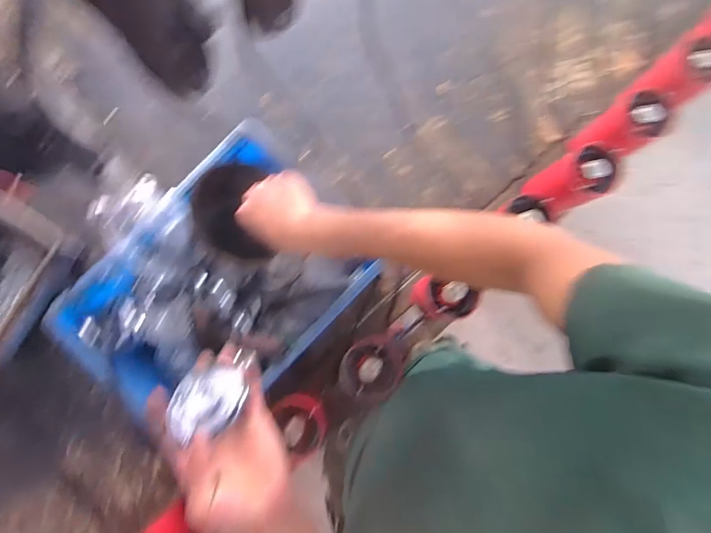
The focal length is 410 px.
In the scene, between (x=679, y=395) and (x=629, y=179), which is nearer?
(x=679, y=395)

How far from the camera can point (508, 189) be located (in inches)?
29.32

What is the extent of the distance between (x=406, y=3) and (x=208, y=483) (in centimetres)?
58.9

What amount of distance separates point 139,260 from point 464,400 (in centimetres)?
47.8

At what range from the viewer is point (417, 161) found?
72.7 centimetres

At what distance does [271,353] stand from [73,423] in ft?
1.302

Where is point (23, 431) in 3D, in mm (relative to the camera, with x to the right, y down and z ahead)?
(-557, 278, 696)

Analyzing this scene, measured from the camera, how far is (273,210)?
1.623 feet

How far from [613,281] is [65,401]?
32.02 inches

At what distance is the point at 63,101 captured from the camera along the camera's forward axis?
73.2cm

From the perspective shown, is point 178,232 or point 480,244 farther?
point 178,232

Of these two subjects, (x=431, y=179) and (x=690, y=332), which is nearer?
(x=690, y=332)

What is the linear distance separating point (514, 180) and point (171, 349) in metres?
0.652

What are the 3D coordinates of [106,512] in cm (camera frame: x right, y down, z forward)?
(-40.8, 40.3, 67.9)

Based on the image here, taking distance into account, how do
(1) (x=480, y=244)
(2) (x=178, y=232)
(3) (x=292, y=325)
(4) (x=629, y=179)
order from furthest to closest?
1. (4) (x=629, y=179)
2. (3) (x=292, y=325)
3. (2) (x=178, y=232)
4. (1) (x=480, y=244)

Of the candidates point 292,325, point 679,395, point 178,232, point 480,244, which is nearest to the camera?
point 679,395

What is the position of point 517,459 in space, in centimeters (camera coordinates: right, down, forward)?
(10.9, 13.0, 27.9)

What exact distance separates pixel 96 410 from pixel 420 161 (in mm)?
699

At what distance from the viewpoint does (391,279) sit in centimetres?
70.8

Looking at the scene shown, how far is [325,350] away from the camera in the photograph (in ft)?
2.326

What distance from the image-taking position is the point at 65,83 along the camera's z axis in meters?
0.747

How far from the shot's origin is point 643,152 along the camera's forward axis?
1.872 meters

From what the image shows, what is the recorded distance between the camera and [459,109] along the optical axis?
2.522ft
